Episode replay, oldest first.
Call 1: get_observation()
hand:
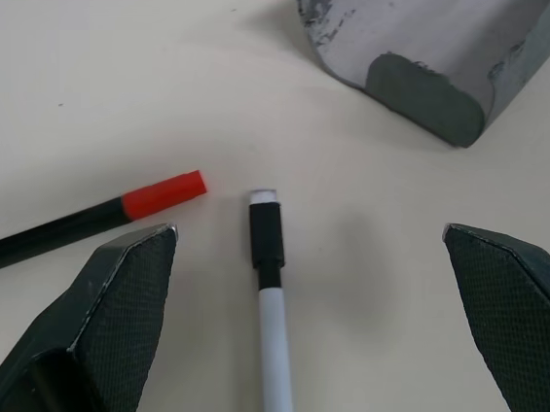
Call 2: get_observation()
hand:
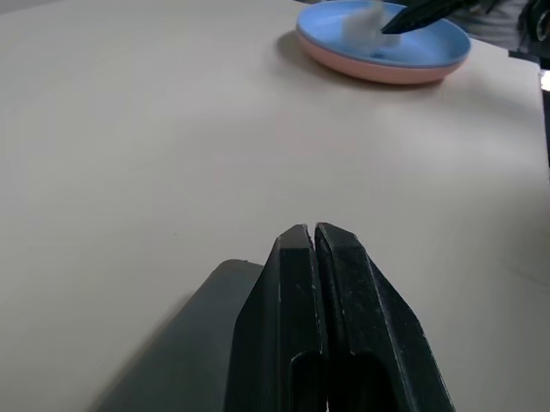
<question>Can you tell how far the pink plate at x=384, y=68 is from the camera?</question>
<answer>35.2 centimetres.</answer>
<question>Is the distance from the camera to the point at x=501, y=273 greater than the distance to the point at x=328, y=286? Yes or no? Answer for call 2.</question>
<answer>Yes.</answer>
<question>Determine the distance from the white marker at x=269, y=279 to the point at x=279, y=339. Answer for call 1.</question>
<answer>2.0 centimetres.</answer>
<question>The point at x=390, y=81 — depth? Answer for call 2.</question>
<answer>36.3 centimetres.</answer>
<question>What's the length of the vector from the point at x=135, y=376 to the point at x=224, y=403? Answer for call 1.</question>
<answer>5.8 centimetres.</answer>
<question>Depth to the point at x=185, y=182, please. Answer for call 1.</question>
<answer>15.5 centimetres.</answer>
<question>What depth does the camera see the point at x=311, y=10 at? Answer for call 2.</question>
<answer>43.1 centimetres.</answer>
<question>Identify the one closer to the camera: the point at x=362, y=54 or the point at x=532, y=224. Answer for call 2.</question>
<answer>The point at x=532, y=224.</answer>
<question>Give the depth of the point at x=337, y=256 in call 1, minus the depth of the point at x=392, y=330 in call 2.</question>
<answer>8.3 centimetres.</answer>
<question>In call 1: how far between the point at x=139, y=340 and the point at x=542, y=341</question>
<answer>7.3 centimetres.</answer>
